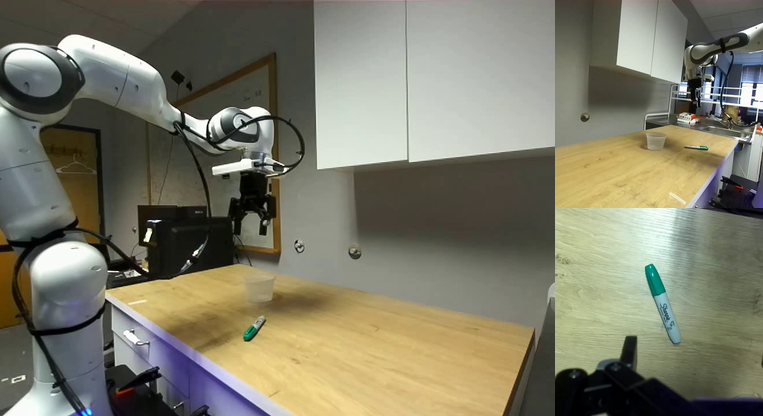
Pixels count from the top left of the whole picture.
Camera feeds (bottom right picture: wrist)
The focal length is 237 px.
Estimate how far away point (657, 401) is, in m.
0.089
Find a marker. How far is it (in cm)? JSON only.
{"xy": [663, 303], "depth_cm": 39.3}
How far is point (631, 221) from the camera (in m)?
0.388
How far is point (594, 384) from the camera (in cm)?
11.5
